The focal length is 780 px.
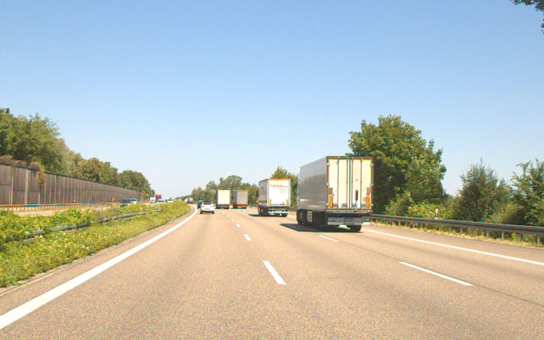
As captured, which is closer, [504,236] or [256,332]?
[256,332]

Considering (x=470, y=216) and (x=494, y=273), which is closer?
(x=494, y=273)

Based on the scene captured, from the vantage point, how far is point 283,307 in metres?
11.3

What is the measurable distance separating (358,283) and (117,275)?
492 centimetres

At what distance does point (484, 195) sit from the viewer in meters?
45.4

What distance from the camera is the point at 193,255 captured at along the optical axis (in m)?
22.4

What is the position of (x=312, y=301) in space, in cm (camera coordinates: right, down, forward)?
(63, 196, 1214)

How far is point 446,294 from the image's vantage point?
43.9 ft

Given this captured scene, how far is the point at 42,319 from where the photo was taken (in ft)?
32.6

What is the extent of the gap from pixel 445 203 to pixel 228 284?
1619 inches

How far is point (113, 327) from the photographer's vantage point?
9464 mm

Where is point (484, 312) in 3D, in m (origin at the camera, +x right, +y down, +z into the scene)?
(3.03, 1.94, 11.14)

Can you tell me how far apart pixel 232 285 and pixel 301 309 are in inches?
136

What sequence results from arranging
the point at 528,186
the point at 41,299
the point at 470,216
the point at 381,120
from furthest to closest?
1. the point at 381,120
2. the point at 470,216
3. the point at 528,186
4. the point at 41,299

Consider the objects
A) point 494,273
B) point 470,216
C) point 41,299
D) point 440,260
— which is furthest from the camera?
point 470,216

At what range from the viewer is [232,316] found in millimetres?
10332

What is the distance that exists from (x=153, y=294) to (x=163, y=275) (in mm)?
3356

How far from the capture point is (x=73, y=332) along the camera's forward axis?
29.3 feet

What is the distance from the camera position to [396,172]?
226ft

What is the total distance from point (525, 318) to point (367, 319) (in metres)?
2.20

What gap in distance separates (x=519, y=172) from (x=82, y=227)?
2236 centimetres

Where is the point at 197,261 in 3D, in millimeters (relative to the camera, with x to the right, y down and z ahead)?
(-1931, 2254, 20134)

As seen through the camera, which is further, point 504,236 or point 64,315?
point 504,236
